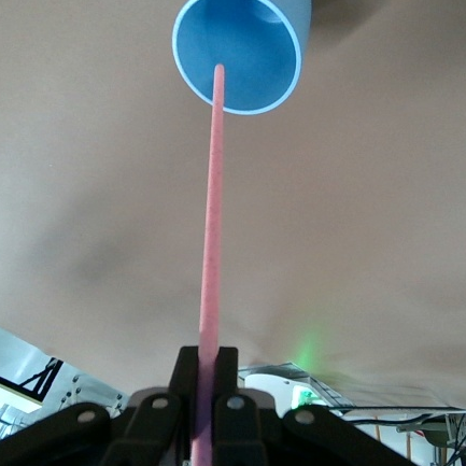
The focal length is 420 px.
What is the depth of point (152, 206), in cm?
55.1
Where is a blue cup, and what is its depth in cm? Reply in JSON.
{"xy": [246, 23], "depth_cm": 31.7}
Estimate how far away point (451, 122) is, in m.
0.350
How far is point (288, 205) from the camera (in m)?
0.480
